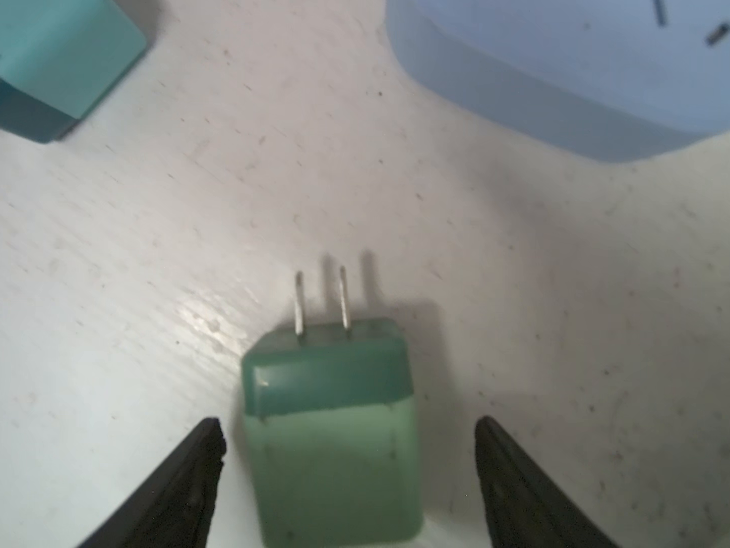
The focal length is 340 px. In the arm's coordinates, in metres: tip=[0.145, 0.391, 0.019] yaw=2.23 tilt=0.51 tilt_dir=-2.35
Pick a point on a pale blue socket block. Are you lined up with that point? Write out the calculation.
Pale blue socket block: pixel (625, 37)
Going straight down, the gripper lands at: (344, 434)
Gap right in the picture ≈ 0.064 m
Gap up in the picture ≈ 0.091 m
Picture right, in the arm's axes = (cos(yaw), sin(yaw)) = (cos(2.23), sin(2.23)) = (-0.612, 0.790)
Picture up, in the arm's axes = (-sin(yaw), cos(yaw)) = (-0.790, -0.612)
Move = gap right * picture right + gap up * picture up = 0.064 * (-0.612, 0.790) + 0.091 * (-0.790, -0.612) = (-0.111, -0.005) m
Goal = tip + move = (0.145, 0.391) + (-0.111, -0.005) = (0.034, 0.386) m
Length of the move = sqrt((-0.111)^2 + (-0.005)^2) = 0.111 m
Lined up (within 0.02 m)? 0.111 >= 0.02, so no
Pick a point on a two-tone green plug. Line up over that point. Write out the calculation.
Two-tone green plug: pixel (330, 430)
Going straight down, the gripper lands at: (344, 434)
Gap right in the picture ≈ -0.002 m
Gap up in the picture ≈ 0.008 m
Picture right, in the arm's axes = (cos(yaw), sin(yaw)) = (cos(2.23), sin(2.23)) = (-0.612, 0.790)
Picture up, in the arm's axes = (-sin(yaw), cos(yaw)) = (-0.790, -0.612)
Move = gap right * picture right + gap up * picture up = -0.002 * (-0.612, 0.790) + 0.008 * (-0.790, -0.612) = (-0.005, -0.006) m
Goal = tip + move = (0.145, 0.391) + (-0.005, -0.006) = (0.140, 0.385) m
Length of the move = sqrt((-0.005)^2 + (-0.006)^2) = 0.008 m
Lined up to begin with (within 0.02 m)? 0.008 < 0.02, so yes
